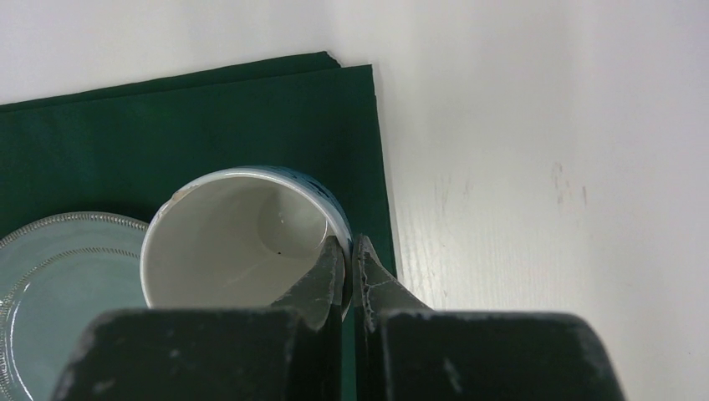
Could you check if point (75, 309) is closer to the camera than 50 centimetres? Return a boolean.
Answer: true
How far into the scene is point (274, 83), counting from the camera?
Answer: approx. 26.2 centimetres
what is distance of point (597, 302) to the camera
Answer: approx. 28.6 centimetres
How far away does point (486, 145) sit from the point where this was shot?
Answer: approx. 27.3 centimetres
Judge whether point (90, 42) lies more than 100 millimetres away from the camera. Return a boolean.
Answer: true
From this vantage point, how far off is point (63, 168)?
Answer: approx. 27.1 centimetres
